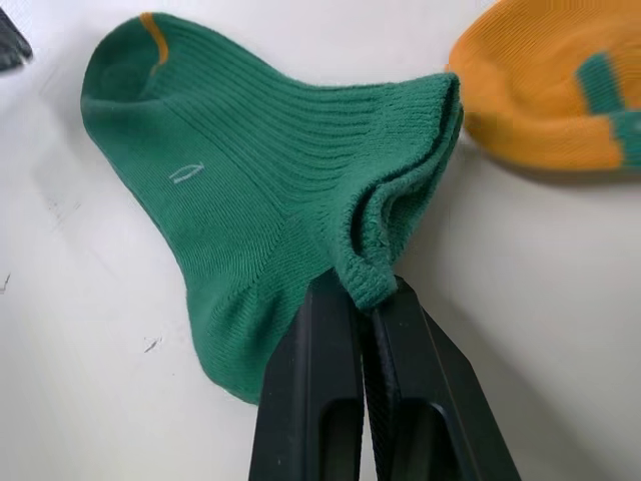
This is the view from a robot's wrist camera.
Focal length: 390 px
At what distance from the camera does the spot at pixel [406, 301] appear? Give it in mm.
75 millimeters

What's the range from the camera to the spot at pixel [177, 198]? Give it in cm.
16.0 centimeters

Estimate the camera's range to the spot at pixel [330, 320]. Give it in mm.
69 millimeters

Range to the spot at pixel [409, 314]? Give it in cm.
7.2 centimeters

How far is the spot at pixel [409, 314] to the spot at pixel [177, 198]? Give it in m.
0.119 meters

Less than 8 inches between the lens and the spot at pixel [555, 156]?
Yes

